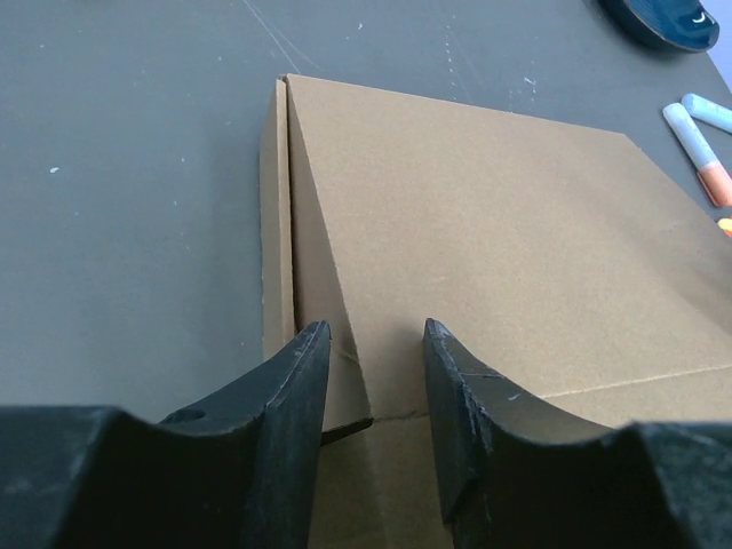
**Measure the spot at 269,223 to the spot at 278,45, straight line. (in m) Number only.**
0.155

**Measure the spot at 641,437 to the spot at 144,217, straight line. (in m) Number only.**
0.254

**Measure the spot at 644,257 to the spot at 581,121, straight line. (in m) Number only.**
0.236

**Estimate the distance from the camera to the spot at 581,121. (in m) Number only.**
0.408

